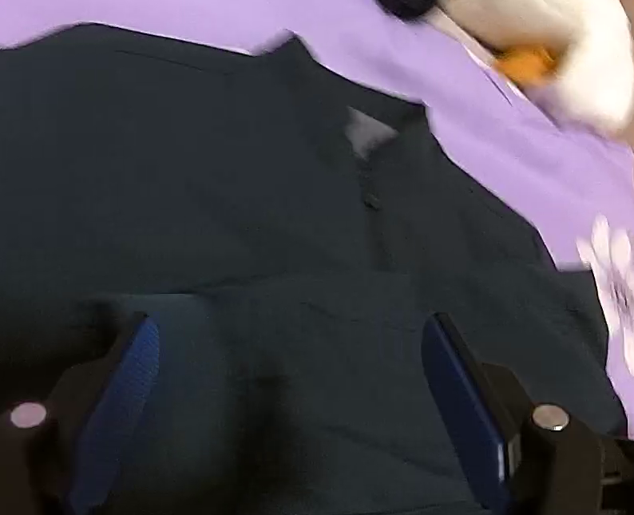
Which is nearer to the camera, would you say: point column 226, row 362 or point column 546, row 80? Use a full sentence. Between point column 226, row 362 and point column 546, row 80, the lens is nearest to point column 226, row 362.
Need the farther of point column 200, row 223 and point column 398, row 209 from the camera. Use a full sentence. Out of point column 200, row 223 and point column 398, row 209, the one further from the camera is point column 398, row 209.
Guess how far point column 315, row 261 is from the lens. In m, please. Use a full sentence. From where the picture was taken, point column 315, row 261 is about 0.294 m away.
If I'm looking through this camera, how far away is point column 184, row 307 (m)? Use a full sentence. From the viewpoint of this photo, point column 184, row 307 is 0.214 m away.
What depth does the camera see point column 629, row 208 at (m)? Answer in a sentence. The distance between the camera and point column 629, row 208 comes out to 0.701 m.
